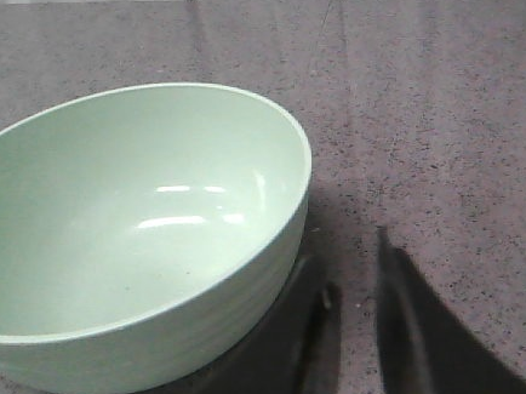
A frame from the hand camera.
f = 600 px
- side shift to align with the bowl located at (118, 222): 152 millimetres left
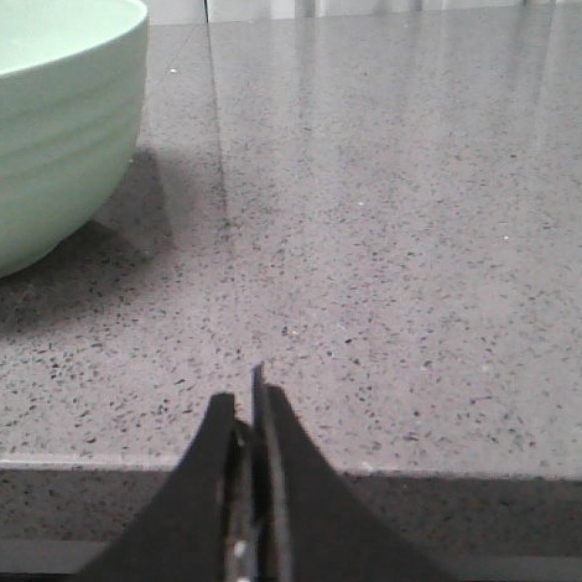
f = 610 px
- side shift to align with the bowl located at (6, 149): 79 millimetres left
